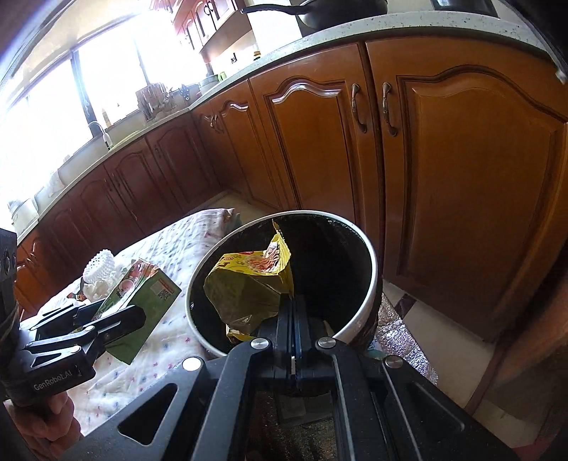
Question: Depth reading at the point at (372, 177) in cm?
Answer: It's roughly 48.6 centimeters from the lens.

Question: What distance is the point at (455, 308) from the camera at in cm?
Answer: It's roughly 46.7 centimeters from the lens.

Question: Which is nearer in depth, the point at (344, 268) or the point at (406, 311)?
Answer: It's the point at (344, 268).

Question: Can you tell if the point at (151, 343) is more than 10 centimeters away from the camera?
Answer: yep

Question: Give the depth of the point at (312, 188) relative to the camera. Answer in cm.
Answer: Maybe 72.4 centimeters.

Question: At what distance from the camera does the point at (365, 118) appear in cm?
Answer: About 39.2 centimeters.

